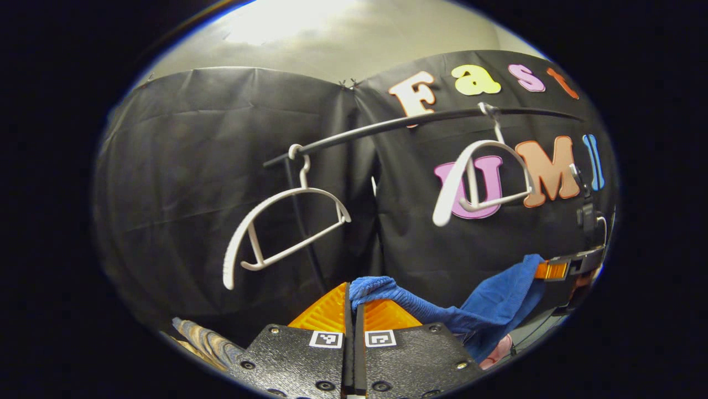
Does pixel (x=304, y=137) appear deeper in the image than pixel (x=392, y=152)? Answer yes or no.
No.
Tell me the distance from the camera to pixel (x=485, y=153). Tell me briefly.
Maybe 56.0 cm.
how far pixel (x=235, y=302) from pixel (x=458, y=212)
Tell me briefly.
Looks like 93.3 cm.
Find the distance between pixel (x=478, y=246) and the camera. Tell me briefly.
61.2 cm.
Give an estimate of the distance between pixel (x=304, y=137) and pixel (x=392, y=152). Tell me briefly.
Around 45.3 cm.
Along the viewing direction, how far away is pixel (x=345, y=246)? Tell me briefly.
Roughly 73.2 cm.
What's the range from the camera to pixel (x=458, y=212)? Tell me briefly.
I'd estimate 67.9 cm.
